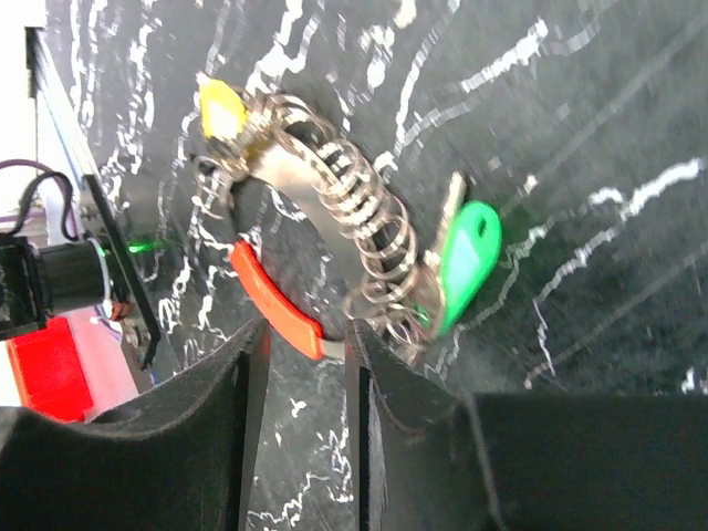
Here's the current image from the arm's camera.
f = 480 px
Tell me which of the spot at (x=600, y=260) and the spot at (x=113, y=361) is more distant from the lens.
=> spot at (x=113, y=361)
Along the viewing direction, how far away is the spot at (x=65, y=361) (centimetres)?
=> 67.2
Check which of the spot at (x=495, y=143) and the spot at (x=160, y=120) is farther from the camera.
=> spot at (x=160, y=120)
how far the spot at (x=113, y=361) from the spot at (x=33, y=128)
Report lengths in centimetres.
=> 34.6
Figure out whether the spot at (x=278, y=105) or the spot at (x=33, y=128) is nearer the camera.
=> spot at (x=278, y=105)
